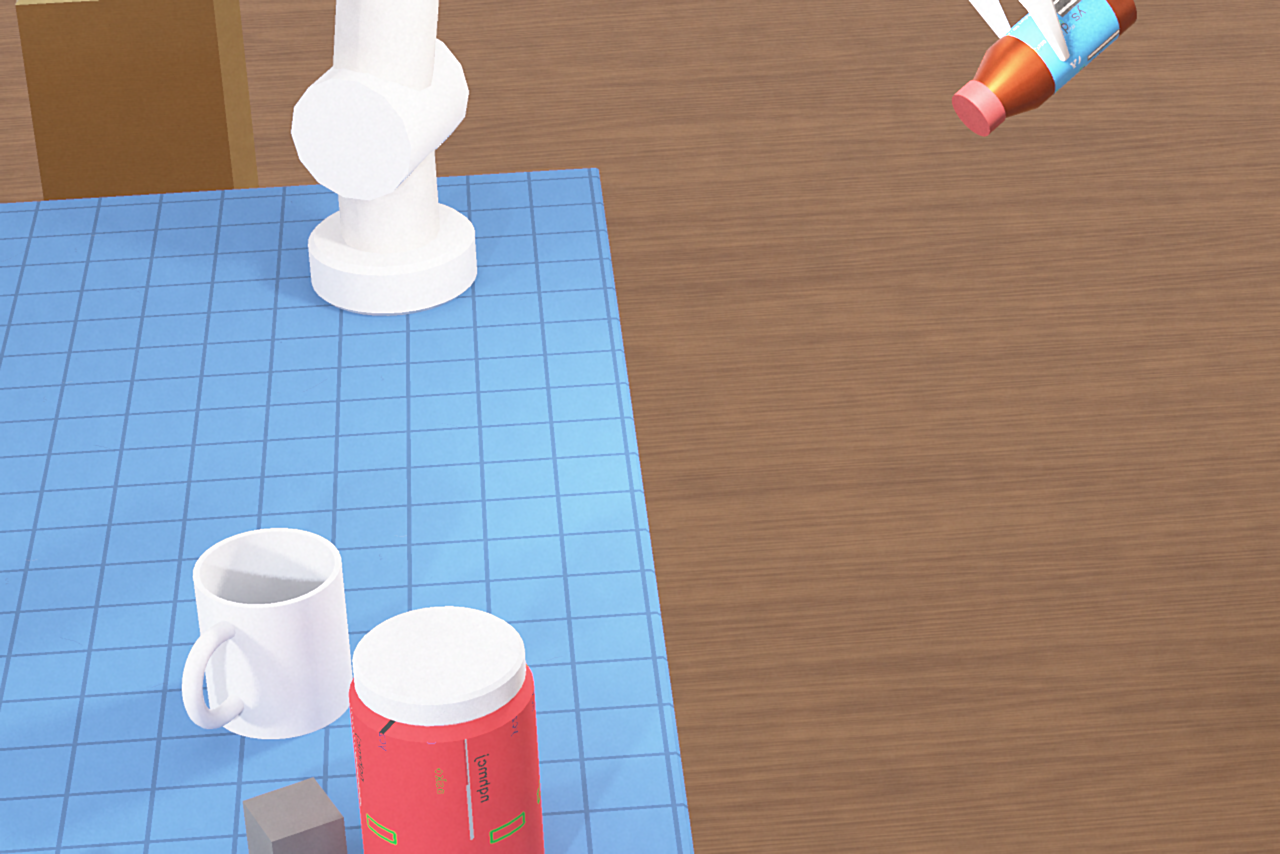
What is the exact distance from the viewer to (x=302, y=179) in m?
4.32

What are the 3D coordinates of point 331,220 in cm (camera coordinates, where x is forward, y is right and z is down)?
(195.5, -20.2, -13.5)

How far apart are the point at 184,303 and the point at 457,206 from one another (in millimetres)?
216

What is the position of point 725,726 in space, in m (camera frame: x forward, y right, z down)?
(3.120, 0.089, 0.312)

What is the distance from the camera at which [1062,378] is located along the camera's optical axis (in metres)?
3.74

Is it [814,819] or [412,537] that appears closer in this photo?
[412,537]

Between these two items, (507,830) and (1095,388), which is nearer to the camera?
(507,830)

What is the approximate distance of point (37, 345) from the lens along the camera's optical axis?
74.49 inches

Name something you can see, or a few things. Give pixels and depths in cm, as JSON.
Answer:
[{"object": "bottle", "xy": [1035, 62], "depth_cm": 169.0}]

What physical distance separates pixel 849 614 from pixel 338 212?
143.9 cm

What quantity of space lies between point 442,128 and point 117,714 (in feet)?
1.67

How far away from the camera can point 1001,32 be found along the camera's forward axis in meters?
1.73

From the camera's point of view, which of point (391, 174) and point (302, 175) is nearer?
point (391, 174)

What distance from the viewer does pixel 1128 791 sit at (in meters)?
3.00

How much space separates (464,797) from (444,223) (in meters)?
0.68

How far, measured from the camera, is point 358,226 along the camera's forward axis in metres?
1.91

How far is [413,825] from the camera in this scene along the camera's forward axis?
1.35m

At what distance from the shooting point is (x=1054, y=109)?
14.599 ft
